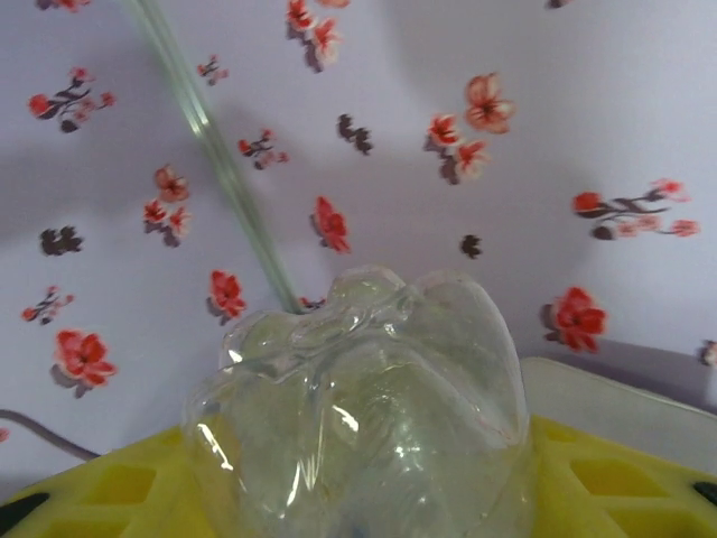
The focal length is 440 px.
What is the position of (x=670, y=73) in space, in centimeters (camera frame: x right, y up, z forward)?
(27.5, 17.5, 38.5)

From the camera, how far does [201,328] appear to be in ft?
2.800

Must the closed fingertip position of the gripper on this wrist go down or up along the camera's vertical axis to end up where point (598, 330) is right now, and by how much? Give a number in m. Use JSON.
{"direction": "down", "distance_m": 0.045}

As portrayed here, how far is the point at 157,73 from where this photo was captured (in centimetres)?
72.7

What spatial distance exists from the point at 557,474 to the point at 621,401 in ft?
1.740

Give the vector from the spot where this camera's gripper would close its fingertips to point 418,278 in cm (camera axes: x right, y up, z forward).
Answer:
(9.3, 2.2, 64.0)

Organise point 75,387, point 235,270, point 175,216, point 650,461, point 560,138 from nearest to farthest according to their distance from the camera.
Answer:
point 650,461 → point 560,138 → point 75,387 → point 175,216 → point 235,270

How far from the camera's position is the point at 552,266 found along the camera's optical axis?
571mm

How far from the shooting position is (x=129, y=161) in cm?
71.2

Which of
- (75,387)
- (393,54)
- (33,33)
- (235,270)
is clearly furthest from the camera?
(235,270)

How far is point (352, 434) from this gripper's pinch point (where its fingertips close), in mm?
21

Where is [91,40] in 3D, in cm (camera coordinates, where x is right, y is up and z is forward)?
(-40.7, 34.4, 65.0)

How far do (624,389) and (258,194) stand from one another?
0.681 meters

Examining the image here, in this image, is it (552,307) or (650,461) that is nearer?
(650,461)

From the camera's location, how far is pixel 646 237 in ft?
1.571

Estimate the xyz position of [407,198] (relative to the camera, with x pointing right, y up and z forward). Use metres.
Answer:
(0.067, 0.104, 0.644)

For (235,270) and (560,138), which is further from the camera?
(235,270)

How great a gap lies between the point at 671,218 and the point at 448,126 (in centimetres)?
26.4

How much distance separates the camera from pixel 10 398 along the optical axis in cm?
62.9

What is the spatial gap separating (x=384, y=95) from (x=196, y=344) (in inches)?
23.13

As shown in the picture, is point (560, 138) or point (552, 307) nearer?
point (560, 138)

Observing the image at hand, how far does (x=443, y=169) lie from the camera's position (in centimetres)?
58.0

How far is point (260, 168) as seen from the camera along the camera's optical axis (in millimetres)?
800

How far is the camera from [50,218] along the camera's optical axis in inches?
25.12

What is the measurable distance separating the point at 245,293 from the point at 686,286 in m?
0.752

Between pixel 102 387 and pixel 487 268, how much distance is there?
655 mm

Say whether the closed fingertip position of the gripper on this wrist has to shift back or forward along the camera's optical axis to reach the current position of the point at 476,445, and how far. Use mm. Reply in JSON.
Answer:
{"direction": "back", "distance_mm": 18}
